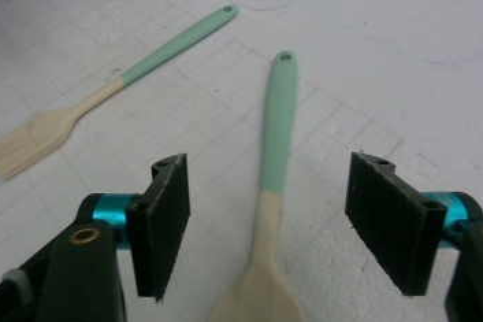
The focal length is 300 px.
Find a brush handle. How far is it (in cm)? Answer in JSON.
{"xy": [281, 92], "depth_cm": 18.8}
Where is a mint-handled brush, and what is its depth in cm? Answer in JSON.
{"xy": [38, 136], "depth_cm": 18.8}
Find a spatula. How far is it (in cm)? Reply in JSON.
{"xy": [256, 304], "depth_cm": 13.0}
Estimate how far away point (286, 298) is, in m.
0.13
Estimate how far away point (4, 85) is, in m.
0.23
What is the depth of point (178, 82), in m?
0.21
